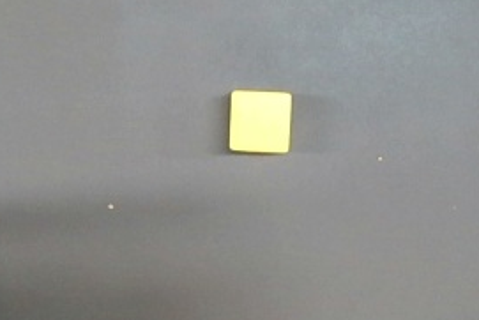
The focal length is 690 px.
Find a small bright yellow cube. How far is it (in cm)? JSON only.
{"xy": [260, 112], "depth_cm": 56.4}
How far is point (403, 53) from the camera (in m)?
0.599
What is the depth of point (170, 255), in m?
0.633
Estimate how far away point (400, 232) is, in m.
0.626
